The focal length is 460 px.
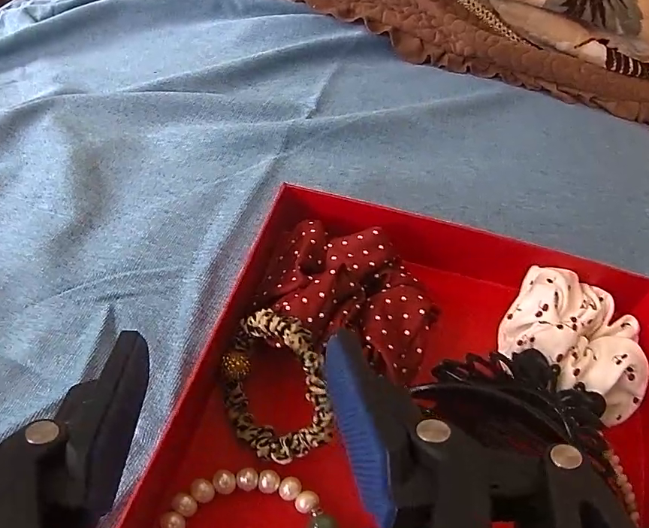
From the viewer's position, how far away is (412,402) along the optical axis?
94mm

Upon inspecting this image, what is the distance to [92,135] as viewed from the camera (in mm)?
293

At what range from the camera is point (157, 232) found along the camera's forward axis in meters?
0.254

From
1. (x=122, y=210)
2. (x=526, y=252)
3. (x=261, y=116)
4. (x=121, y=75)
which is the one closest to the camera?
(x=526, y=252)

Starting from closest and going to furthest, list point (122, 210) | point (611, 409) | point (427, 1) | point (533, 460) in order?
point (533, 460)
point (611, 409)
point (122, 210)
point (427, 1)

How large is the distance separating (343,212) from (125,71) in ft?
0.897

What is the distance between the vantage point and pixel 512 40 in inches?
16.14

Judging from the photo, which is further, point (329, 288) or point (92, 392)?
point (329, 288)

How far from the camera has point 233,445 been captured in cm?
17.8

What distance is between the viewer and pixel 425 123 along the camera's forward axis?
35.0cm

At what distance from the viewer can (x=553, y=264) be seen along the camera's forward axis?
23.3cm

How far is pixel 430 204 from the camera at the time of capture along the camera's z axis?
0.970 feet

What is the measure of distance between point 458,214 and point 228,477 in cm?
21.2

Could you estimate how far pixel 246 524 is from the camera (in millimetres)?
158

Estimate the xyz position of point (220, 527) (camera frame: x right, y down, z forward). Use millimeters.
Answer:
(-35, 103, 156)

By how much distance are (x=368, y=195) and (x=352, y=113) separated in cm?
8.1

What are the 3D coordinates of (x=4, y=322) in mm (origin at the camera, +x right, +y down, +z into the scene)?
(-165, 35, 199)

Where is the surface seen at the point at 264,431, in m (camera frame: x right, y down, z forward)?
(-0.022, 0.068, 0.179)

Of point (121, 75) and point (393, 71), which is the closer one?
point (121, 75)

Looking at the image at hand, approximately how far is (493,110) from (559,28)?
0.130 m

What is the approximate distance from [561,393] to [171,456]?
16.1 centimetres

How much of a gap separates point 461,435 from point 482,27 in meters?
0.448

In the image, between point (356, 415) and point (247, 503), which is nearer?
point (356, 415)
